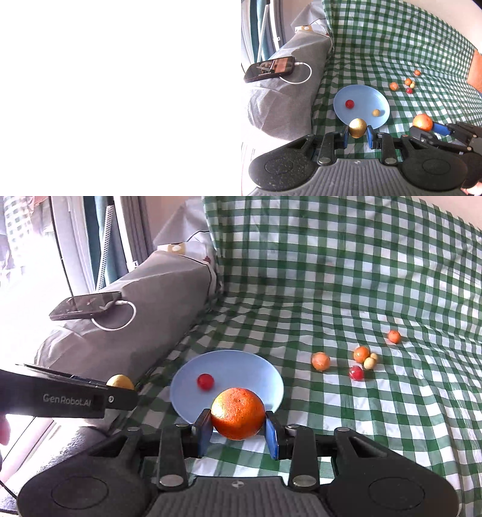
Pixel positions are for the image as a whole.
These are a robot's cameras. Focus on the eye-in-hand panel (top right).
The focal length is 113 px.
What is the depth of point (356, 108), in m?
0.395
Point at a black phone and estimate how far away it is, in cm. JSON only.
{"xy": [269, 68], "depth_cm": 21.8}
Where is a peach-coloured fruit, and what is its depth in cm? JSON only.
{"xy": [394, 86], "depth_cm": 49.3}
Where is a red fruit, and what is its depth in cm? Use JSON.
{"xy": [409, 90], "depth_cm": 49.6}
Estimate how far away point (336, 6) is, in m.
0.484
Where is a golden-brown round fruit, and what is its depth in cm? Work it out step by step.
Position in the image: (358, 128)
Edges: (358, 118), (358, 138)
Apparent span = 138 - 118 = 20 px
Real span ≈ 2.4 cm
Distance = focal length · real span / apparent span = 113 · 2.4 / 20 = 13.6 cm
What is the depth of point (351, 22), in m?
0.548
